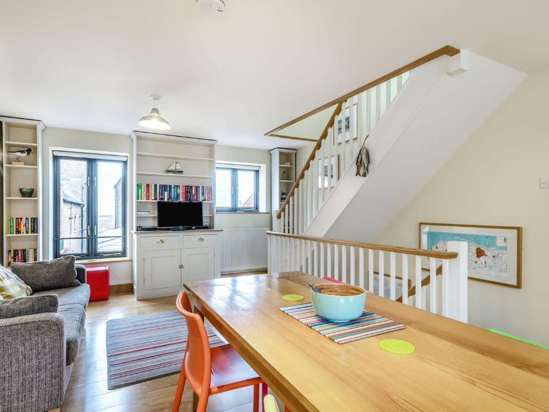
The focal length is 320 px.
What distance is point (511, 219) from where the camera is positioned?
3.05 metres

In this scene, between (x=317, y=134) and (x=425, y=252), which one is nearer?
(x=425, y=252)

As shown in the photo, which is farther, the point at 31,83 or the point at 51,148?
the point at 51,148

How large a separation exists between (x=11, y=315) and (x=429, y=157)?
12.2ft

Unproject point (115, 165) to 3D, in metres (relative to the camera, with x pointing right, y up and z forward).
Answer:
(-2.48, 0.63, 4.98)

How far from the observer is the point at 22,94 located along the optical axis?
3223 millimetres

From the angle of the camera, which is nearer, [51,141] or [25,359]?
[25,359]

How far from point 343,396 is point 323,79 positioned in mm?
2695

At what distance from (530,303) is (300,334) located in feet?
9.53

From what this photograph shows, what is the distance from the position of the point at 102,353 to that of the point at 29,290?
3.08 feet

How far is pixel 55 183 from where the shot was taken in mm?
4616

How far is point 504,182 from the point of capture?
3108 mm

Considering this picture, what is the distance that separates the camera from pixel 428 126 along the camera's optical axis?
2.89 metres

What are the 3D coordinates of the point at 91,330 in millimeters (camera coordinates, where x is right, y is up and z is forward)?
(-1867, -1277, 3232)

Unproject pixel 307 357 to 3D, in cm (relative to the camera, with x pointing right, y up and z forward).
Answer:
(10, -46, 94)

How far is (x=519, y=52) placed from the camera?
2457 mm

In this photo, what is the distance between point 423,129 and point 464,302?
158 cm

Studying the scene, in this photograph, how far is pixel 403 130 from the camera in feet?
9.09

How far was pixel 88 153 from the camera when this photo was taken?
475cm

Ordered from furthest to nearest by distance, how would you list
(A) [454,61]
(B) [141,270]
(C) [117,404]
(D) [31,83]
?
1. (B) [141,270]
2. (D) [31,83]
3. (A) [454,61]
4. (C) [117,404]

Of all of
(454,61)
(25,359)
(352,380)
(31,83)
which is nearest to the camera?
(352,380)

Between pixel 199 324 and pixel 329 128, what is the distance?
122 inches

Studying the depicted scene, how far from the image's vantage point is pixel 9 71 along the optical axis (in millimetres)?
2719
